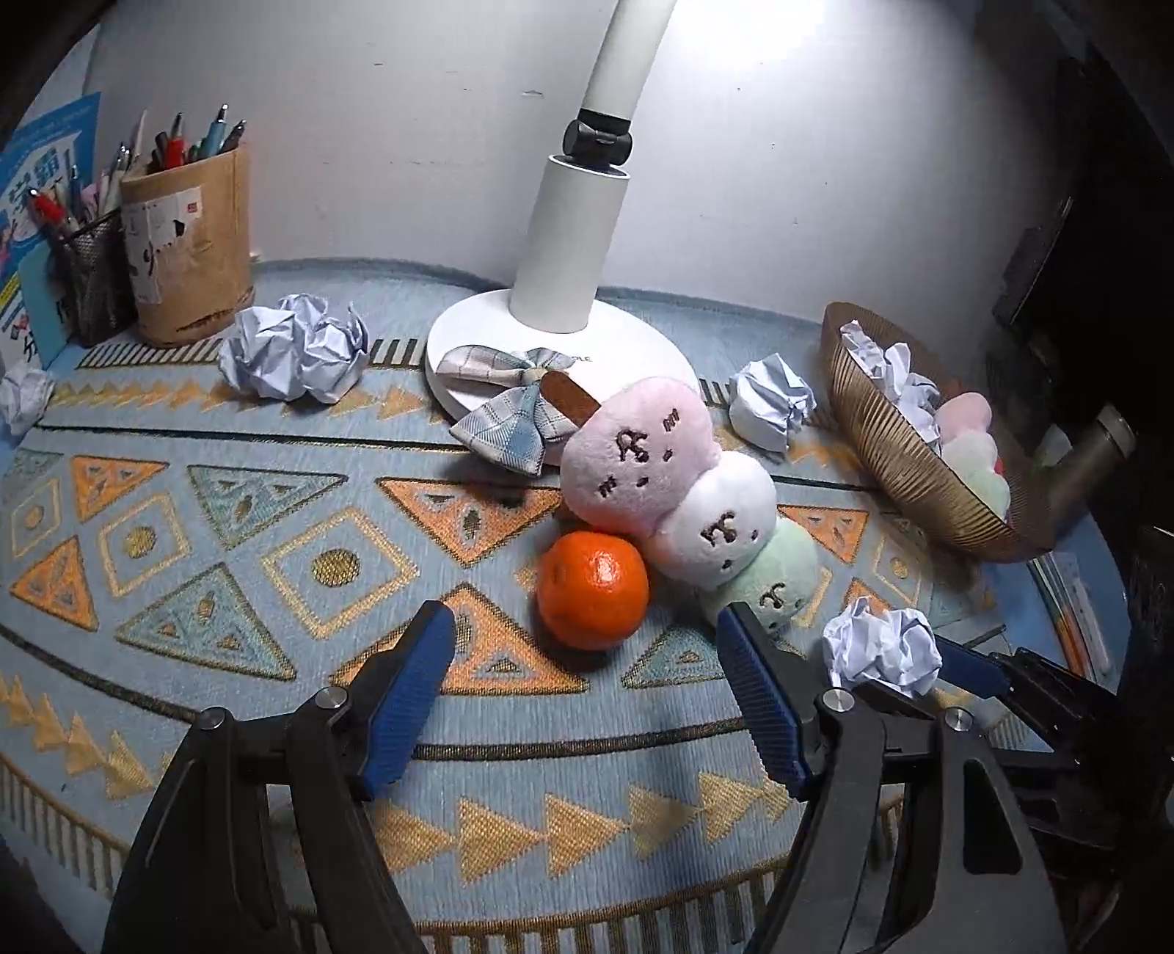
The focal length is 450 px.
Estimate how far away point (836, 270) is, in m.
0.31
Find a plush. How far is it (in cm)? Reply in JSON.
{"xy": [633, 461], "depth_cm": 13.3}
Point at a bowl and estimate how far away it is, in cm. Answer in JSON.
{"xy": [919, 481], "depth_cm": 20.4}
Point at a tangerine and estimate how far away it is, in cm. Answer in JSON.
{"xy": [593, 577], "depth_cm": 13.3}
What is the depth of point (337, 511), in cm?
16.2
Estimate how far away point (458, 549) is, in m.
0.17
